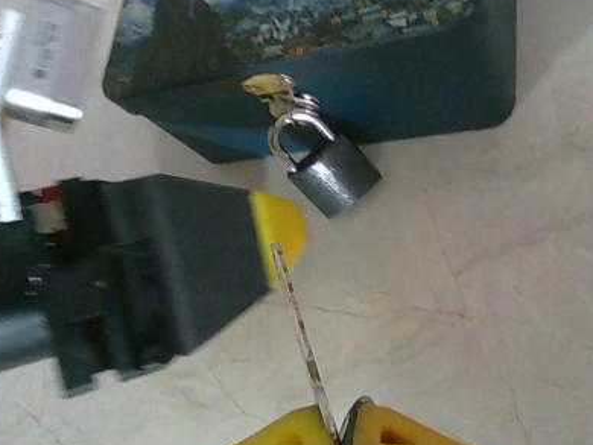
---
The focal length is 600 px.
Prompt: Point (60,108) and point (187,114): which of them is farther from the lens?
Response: point (187,114)

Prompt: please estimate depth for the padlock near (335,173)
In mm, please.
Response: 259

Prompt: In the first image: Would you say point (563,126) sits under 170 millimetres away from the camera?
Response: nope

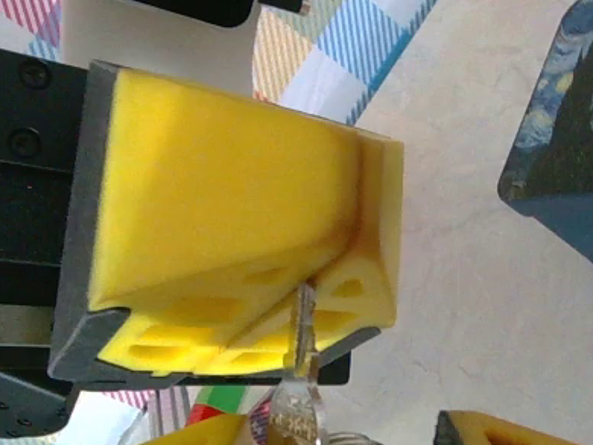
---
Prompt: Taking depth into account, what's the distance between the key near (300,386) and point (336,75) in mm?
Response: 708

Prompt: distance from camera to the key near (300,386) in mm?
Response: 88

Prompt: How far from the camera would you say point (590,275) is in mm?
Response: 309

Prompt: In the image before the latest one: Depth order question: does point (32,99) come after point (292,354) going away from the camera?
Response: nope

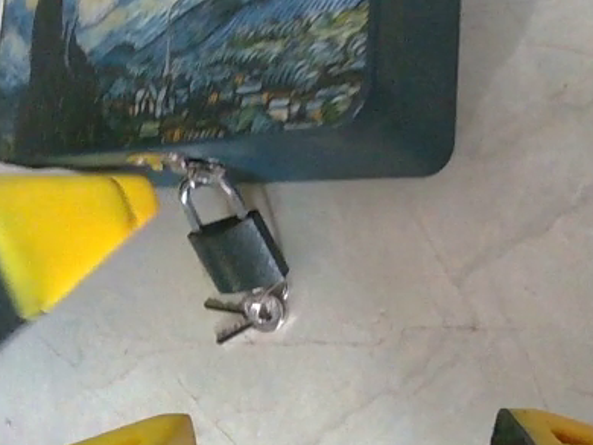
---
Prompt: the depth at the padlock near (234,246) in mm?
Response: 227

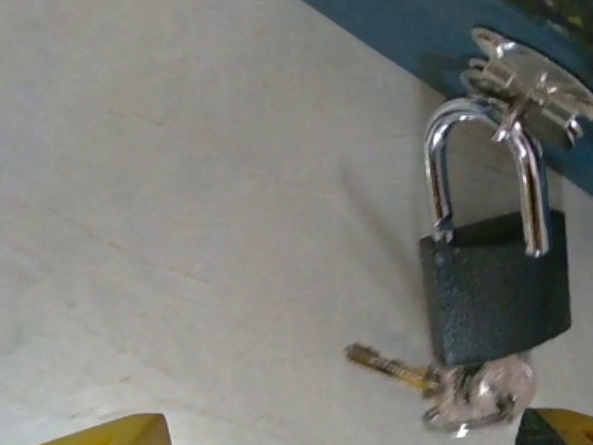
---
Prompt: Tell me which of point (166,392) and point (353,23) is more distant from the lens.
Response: point (166,392)

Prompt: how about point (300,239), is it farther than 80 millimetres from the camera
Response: yep

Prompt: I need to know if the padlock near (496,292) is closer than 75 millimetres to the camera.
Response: nope

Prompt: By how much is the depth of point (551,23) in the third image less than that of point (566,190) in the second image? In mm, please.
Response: 47

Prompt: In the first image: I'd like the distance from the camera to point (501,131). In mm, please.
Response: 251

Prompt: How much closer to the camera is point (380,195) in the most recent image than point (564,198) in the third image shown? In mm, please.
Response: 44

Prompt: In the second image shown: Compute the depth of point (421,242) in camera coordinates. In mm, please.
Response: 459

